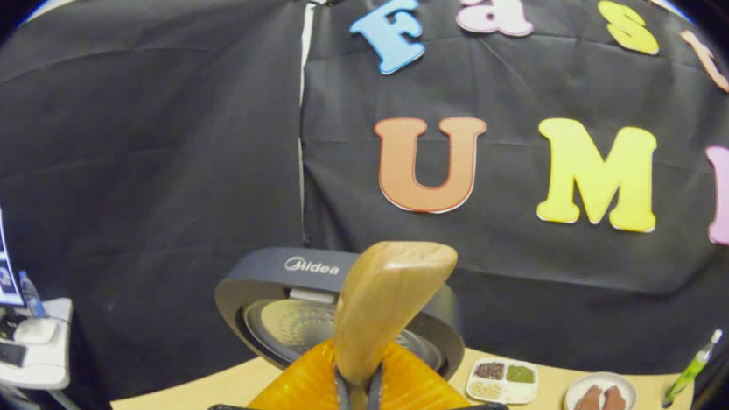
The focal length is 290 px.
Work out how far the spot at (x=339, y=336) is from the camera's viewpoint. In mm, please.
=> The depth of the spot at (x=339, y=336) is 93 mm.
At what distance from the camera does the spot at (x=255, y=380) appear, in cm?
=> Looking through the camera, the spot at (x=255, y=380) is about 44.4 cm away.
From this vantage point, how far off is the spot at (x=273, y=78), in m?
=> The camera is separated from the spot at (x=273, y=78) by 0.800 m.
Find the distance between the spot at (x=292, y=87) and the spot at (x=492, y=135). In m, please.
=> The vector from the spot at (x=292, y=87) to the spot at (x=492, y=135) has a length of 0.610 m.
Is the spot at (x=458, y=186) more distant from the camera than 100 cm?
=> no
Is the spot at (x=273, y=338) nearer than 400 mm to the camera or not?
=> yes
